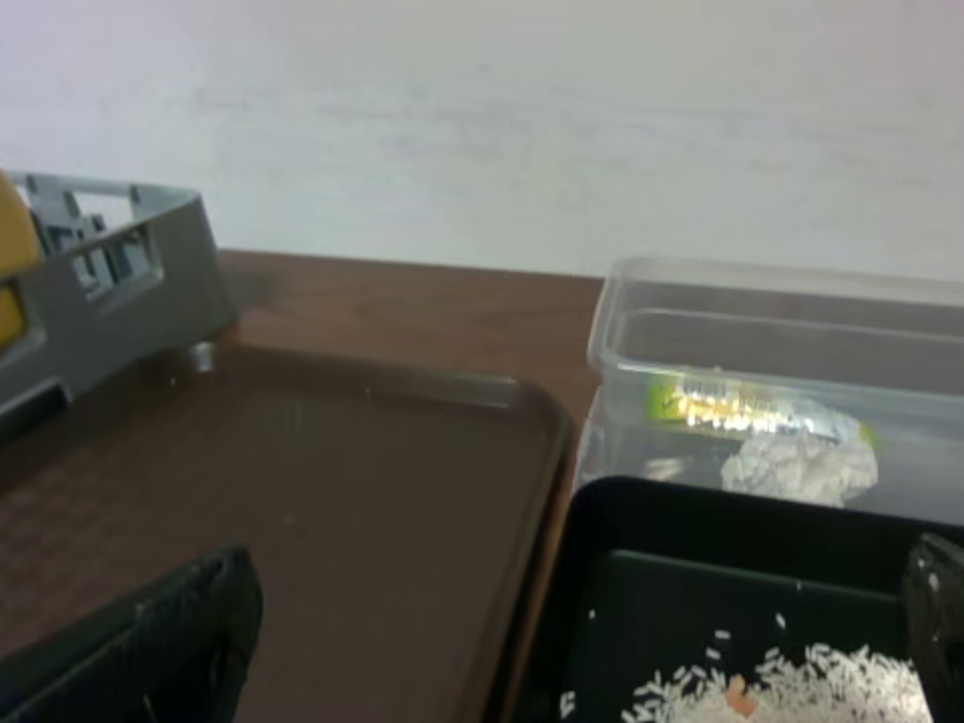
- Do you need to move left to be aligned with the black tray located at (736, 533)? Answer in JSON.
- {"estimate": false}
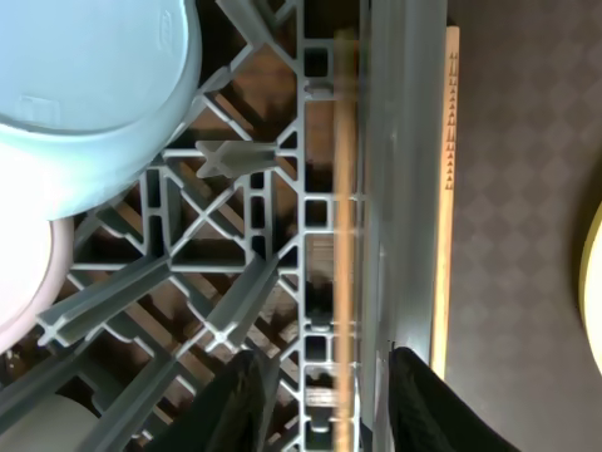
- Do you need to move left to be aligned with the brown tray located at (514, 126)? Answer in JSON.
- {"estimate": false}
